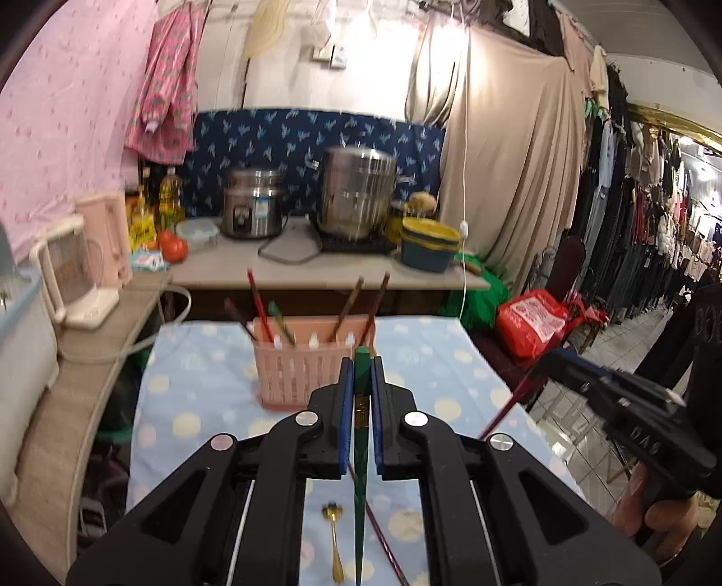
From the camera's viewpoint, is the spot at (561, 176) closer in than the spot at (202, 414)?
no
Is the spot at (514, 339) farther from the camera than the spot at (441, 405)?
yes
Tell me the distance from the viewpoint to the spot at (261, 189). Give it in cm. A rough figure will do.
89 centimetres
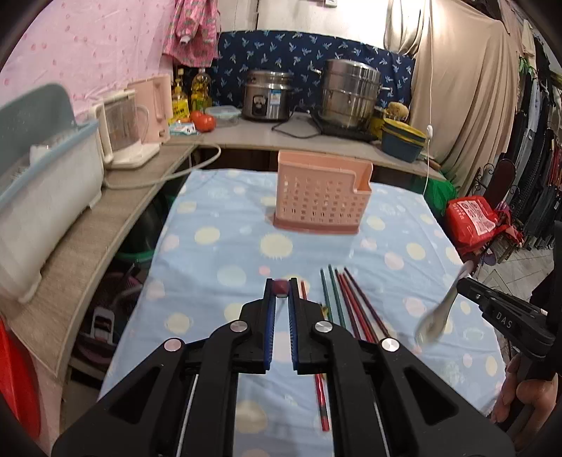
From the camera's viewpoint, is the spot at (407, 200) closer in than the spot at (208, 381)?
no
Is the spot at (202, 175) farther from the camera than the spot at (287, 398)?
yes
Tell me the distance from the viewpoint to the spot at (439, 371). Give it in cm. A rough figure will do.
22 centimetres
